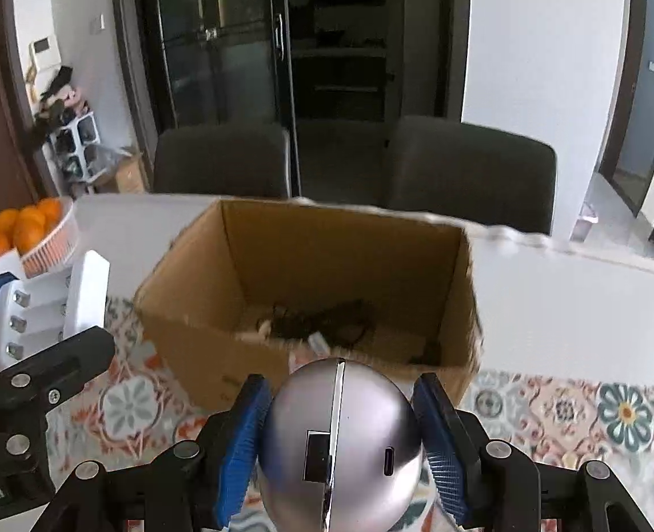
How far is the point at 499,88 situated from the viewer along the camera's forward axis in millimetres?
1073

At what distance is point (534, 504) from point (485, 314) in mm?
387

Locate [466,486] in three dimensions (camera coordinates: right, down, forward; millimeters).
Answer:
(30, 48, 61)

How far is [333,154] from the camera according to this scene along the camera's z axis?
2665 millimetres

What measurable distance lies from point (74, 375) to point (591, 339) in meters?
0.504

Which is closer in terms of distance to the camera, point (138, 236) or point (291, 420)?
point (291, 420)

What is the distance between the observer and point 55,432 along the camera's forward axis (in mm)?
286

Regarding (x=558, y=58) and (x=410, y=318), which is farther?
(x=558, y=58)

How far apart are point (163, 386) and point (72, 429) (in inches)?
5.22

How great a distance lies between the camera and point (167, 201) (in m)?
0.687

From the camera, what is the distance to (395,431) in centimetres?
9.3

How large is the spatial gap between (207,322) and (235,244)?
8.5cm

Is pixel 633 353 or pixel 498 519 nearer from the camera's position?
pixel 498 519

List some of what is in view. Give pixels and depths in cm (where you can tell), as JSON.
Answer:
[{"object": "glass-door cabinet", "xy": [222, 12]}, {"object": "open cardboard box", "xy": [199, 293], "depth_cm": 31.9}]

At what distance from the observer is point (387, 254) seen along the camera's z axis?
1.027 ft

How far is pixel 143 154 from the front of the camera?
168.5 cm

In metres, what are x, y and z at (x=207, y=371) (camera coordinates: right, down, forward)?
(-0.092, 0.080, 0.252)

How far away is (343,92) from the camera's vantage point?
3.040 meters
